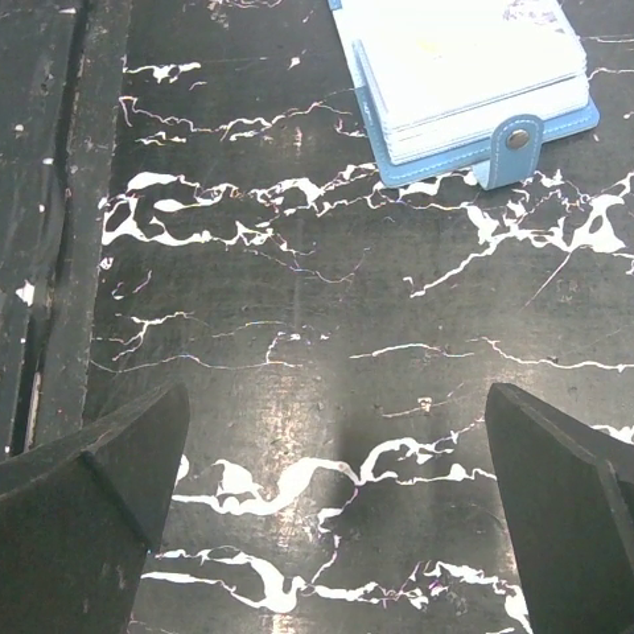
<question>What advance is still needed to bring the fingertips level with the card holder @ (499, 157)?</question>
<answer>124 millimeters</answer>
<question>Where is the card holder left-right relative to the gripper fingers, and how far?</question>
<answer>Right 69 millimeters</answer>
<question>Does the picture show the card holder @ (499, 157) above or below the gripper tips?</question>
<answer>Above</answer>
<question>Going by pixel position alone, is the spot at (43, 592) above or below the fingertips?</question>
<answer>Below</answer>
